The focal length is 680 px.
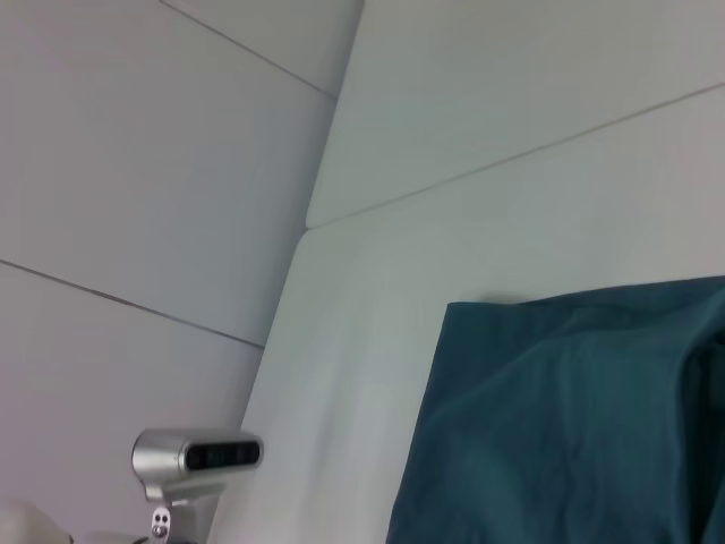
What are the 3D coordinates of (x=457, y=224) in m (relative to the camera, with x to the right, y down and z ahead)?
(0.081, -0.046, 0.631)

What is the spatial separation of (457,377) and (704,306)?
0.207 m

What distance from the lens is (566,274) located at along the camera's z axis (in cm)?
48.9

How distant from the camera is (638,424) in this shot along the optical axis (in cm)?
39.0

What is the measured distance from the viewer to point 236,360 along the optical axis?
0.945 meters

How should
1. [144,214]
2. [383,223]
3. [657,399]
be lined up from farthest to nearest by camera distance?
[144,214], [383,223], [657,399]

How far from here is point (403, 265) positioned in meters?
0.689

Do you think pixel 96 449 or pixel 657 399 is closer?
pixel 657 399

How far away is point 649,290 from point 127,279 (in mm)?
657

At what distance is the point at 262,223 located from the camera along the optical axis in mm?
971

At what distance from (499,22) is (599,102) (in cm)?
21.7

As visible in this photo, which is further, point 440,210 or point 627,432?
point 440,210

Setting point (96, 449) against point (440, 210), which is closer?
point (440, 210)

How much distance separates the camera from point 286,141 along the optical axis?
3.270 ft

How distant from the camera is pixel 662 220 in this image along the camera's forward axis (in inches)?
17.08

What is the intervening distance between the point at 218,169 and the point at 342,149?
0.568 feet

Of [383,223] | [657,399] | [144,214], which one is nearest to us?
[657,399]

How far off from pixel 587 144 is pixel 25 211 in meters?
0.643

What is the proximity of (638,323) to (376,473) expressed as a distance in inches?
11.20

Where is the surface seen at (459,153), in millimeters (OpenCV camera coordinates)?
(88, -119, 673)

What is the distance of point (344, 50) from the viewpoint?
41.52 inches

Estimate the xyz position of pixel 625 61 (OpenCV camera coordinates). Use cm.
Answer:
(19.0, -15.8, 51.4)

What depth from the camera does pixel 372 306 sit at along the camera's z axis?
0.715m
